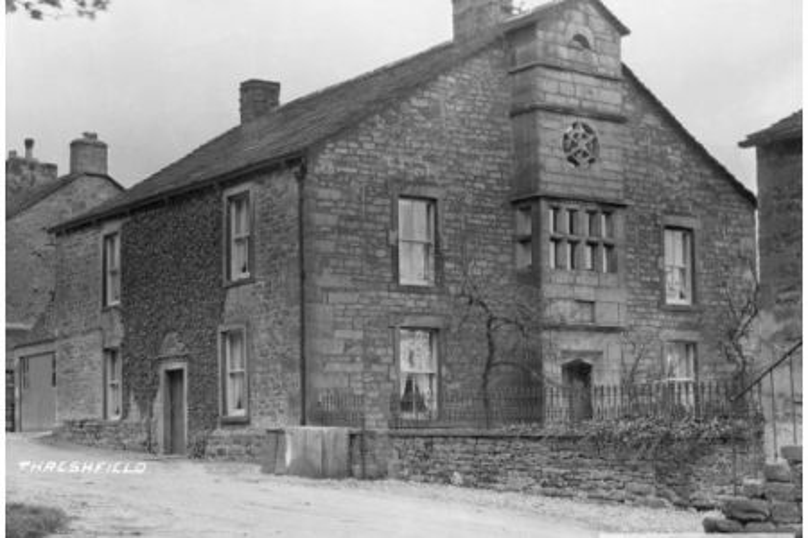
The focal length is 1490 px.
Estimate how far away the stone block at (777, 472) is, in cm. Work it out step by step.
Endpoints: (762, 472), (792, 472)
Actual size ≈ 30.2 cm
Size in the image = 792 - 762 = 30 px
Distance from the camera = focal length * actual size / size in the image = 1490 * 30.2 / 30 = 1499.9 cm
